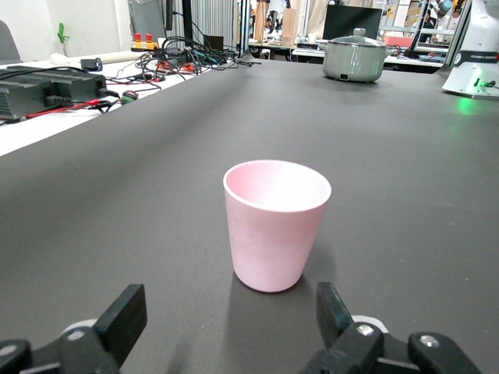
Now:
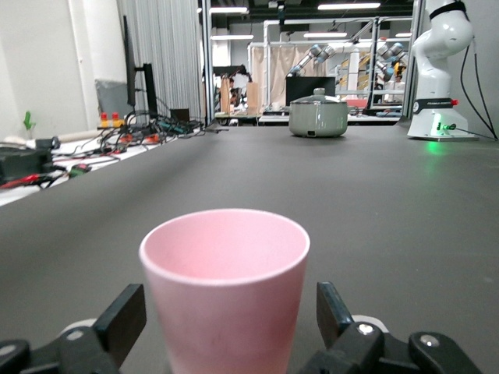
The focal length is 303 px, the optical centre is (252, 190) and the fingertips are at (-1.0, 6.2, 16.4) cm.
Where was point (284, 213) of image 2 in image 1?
[311, 163]
